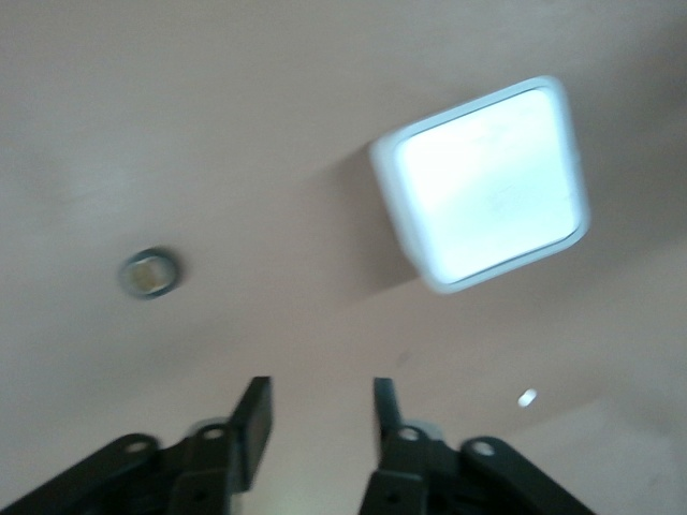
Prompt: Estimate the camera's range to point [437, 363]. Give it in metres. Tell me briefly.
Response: Along the camera's viewing axis, point [437, 363] is 0.523 m out.

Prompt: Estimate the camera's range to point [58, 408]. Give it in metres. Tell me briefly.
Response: Along the camera's viewing axis, point [58, 408] is 0.489 m out.

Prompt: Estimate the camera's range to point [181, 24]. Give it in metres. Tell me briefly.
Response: Along the camera's viewing axis, point [181, 24] is 0.394 m out.

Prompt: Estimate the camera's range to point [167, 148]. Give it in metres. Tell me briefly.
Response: Along the camera's viewing axis, point [167, 148] is 0.423 m out.

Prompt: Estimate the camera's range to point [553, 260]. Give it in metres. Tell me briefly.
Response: Along the camera's viewing axis, point [553, 260] is 0.500 m out.

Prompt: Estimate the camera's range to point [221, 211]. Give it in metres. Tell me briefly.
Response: Along the camera's viewing axis, point [221, 211] is 0.446 m out.

